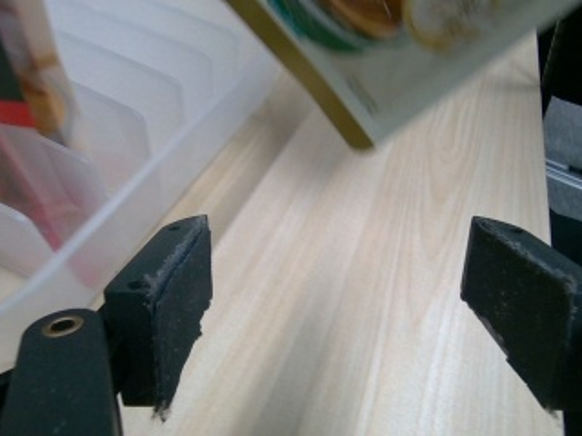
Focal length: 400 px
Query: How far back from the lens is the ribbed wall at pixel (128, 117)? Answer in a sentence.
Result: It's 0.148 meters away.
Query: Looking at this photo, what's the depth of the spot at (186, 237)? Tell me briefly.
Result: Close to 0.087 meters.
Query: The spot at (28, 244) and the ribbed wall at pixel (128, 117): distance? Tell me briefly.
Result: Somewhere around 0.056 meters.
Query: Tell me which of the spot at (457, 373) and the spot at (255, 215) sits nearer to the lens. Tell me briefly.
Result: the spot at (457, 373)
